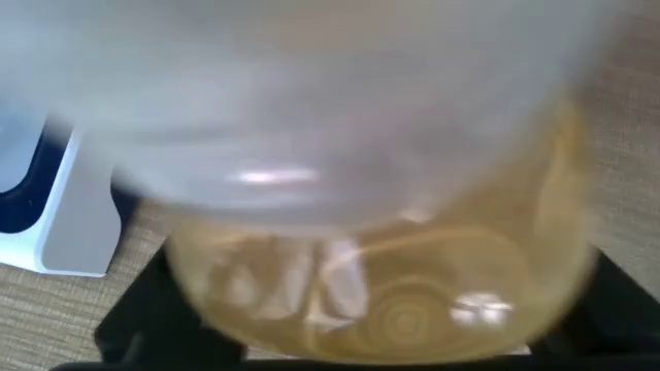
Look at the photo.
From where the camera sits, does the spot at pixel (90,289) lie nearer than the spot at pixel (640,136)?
Yes

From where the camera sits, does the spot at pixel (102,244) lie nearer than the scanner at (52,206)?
No

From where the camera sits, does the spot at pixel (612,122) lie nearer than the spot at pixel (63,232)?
No

